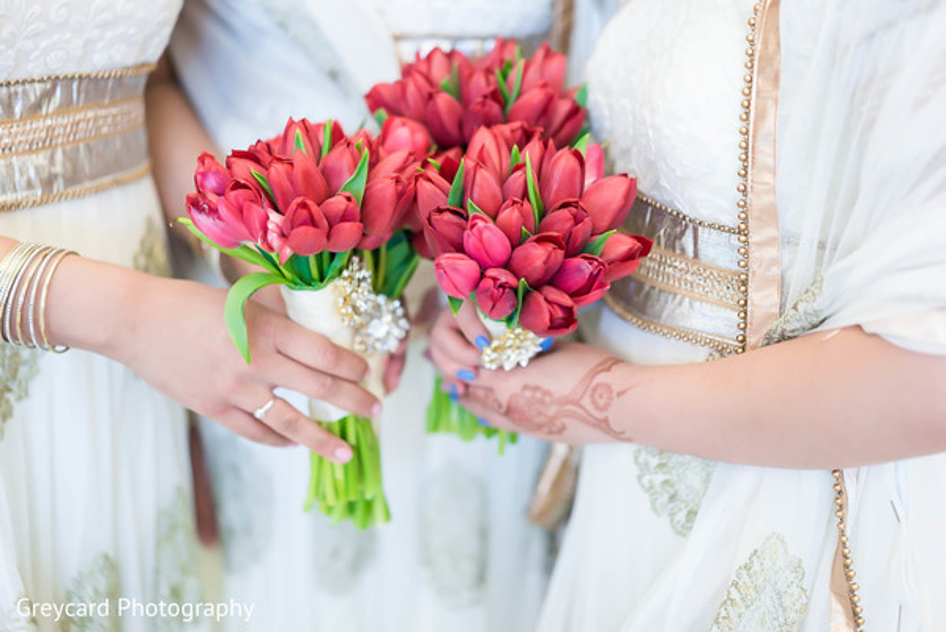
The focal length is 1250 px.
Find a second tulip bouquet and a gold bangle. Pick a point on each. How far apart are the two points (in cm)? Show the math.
Second tulip bouquet: pixel (524, 241), depth ≈ 77.9 cm
Gold bangle: pixel (43, 303), depth ≈ 82.7 cm
Gap in the image plane ≈ 31.9 cm
Depth gap = 82.7 - 77.9 = 4.8 cm
Distance = sqrt(gap in the image plane^2 + depth gap^2) = sqrt(31.9^2 + 4.8^2) = 32.3 cm
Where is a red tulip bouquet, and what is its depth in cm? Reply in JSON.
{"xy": [319, 265], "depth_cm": 83.7}
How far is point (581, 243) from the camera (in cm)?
78.1
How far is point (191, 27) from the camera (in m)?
1.052
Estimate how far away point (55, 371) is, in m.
0.916
